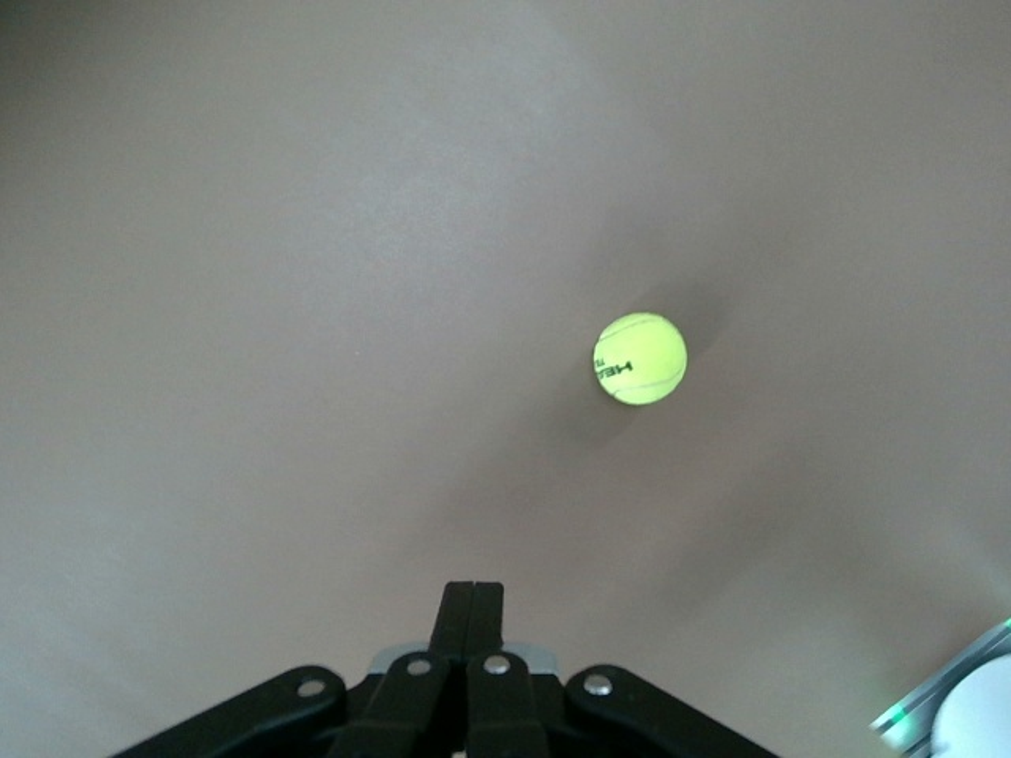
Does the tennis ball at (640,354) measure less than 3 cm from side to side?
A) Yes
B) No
B
